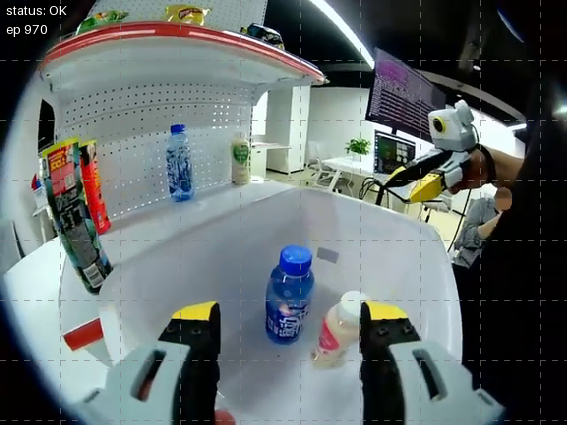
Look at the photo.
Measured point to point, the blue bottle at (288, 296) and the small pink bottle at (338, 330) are eight centimetres apart.
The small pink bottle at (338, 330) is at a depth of nineteen centimetres.
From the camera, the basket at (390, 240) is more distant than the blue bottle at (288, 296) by ten centimetres.
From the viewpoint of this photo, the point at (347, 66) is two hundred ninety-eight centimetres away.
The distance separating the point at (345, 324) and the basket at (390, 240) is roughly twenty centimetres.
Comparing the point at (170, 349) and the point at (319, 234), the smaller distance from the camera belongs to the point at (170, 349).
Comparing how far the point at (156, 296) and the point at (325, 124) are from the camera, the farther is the point at (325, 124).
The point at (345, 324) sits nineteen centimetres from the camera.
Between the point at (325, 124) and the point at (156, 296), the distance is five hundred thirty-one centimetres.
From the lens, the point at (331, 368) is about twenty-four centimetres away.
